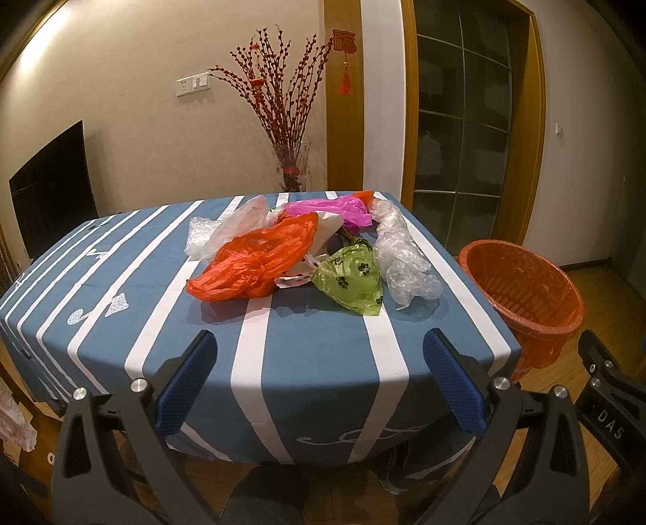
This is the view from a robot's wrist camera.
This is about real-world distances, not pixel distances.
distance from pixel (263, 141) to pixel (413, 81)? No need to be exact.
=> 737 mm
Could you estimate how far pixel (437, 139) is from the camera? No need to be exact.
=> 1265 mm
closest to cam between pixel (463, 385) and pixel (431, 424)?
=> pixel (463, 385)
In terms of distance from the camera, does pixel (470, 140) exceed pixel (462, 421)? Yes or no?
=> yes
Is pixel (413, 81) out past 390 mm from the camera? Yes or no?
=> yes
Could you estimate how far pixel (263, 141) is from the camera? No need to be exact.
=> 973 mm
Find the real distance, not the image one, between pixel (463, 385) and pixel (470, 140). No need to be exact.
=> 1726 mm
